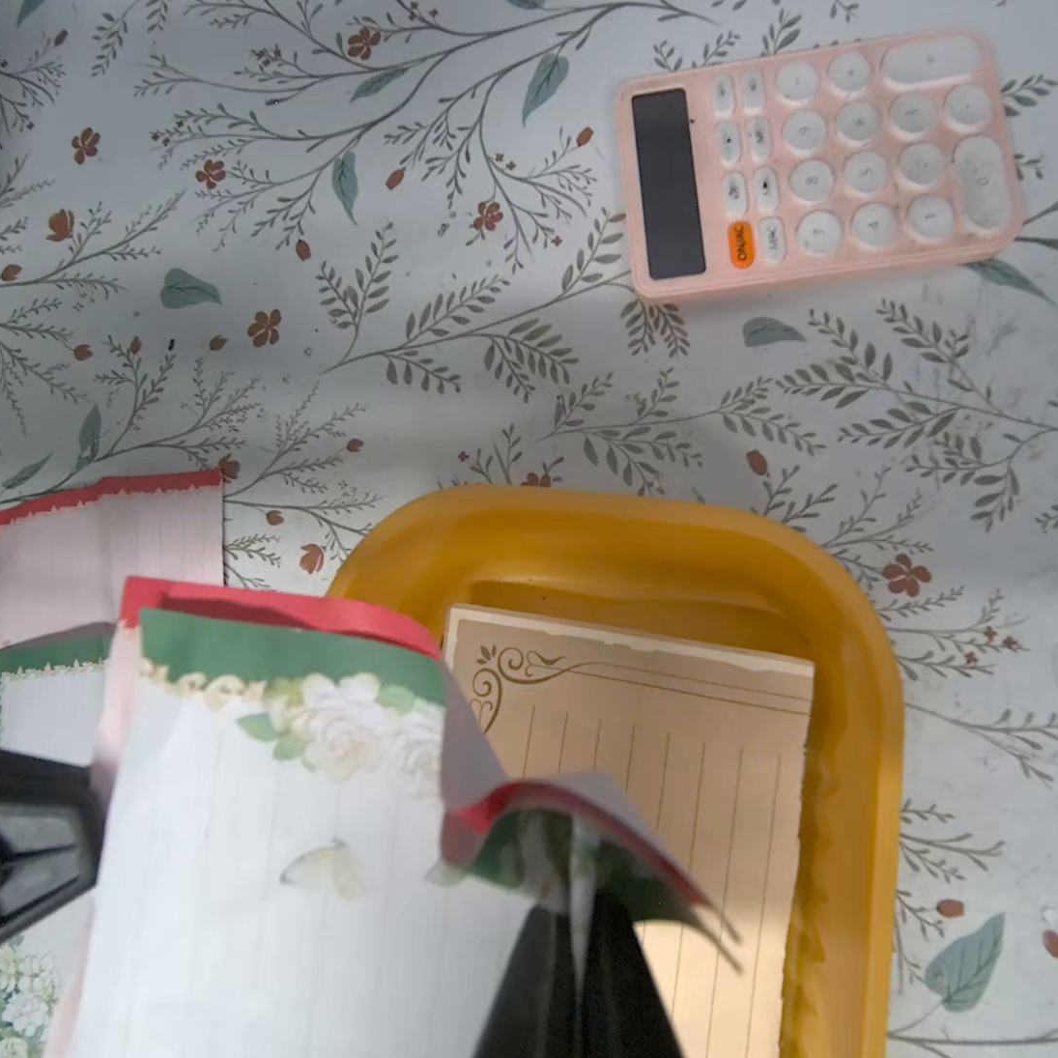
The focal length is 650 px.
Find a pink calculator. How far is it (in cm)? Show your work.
Position in the image: (828, 162)
Edges: (625, 198), (1007, 136)
Span in pixels = sqrt((1007 - 625)^2 + (198 - 136)^2) = 387 px
Actual span ≈ 14.2 cm
Depth = focal length * actual span / span in pixels = 650 * 14.2 / 387 = 23.9 cm
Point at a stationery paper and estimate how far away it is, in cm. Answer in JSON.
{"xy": [673, 714], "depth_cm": 22.5}
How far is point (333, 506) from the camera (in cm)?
27.3
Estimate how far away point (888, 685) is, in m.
0.17
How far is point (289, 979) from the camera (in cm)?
10.8
